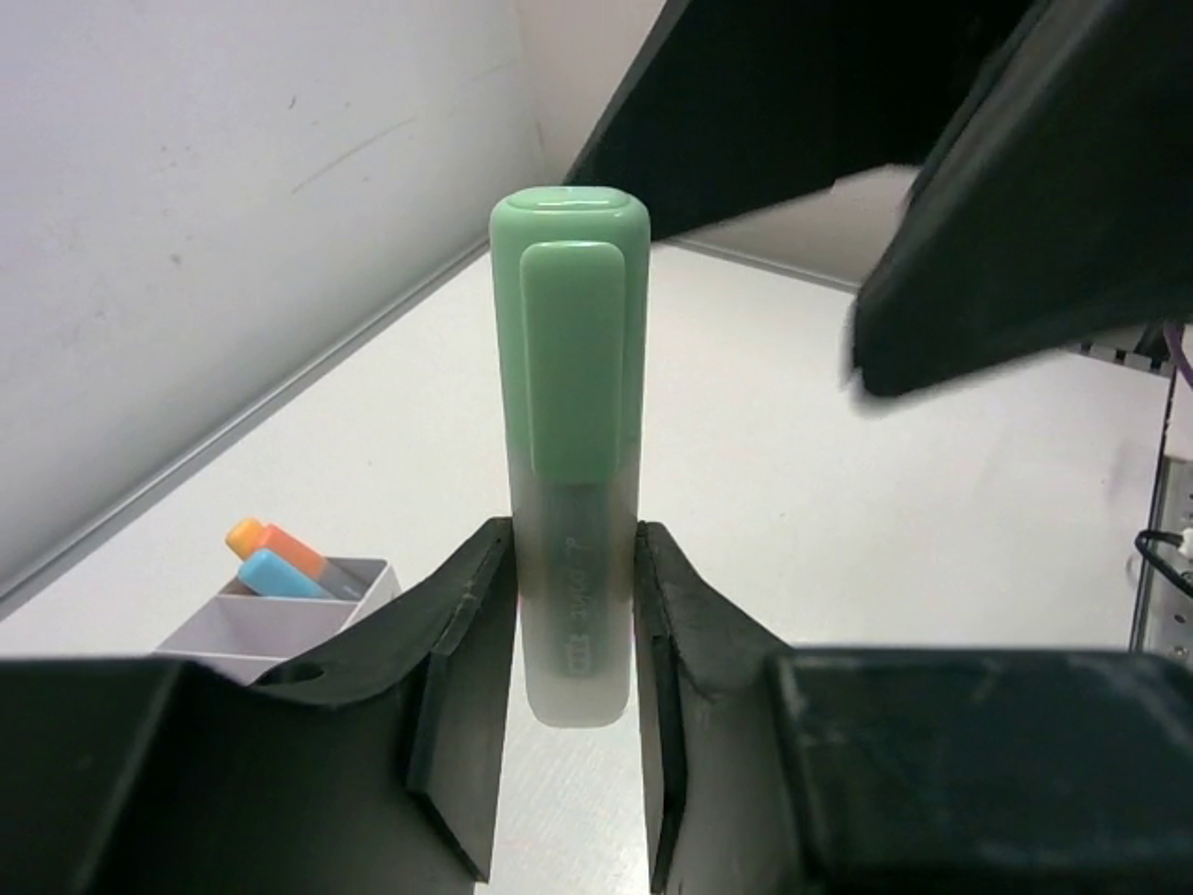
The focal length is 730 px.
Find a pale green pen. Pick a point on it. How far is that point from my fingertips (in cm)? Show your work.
Where the fingertips would meet: pixel (573, 537), depth ≈ 14.9 cm
Pale green pen: pixel (569, 243), depth ≈ 10.1 cm
Ahead = object depth - fingertip depth = 10.1 - 14.9 = -4.8 cm
Right of the fingertips ≈ 0.1 cm
Down from the fingertips ≈ -4.6 cm
Total distance = sqrt(ahead^2 + right^2 + down^2) = sqrt((-4.8)^2 + 0.1^2 + (-4.6)^2) = 6.6 cm
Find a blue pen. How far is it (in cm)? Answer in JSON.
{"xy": [267, 573], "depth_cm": 42.6}
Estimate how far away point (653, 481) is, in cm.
59.3
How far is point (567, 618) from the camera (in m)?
0.14
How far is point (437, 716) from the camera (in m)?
0.08
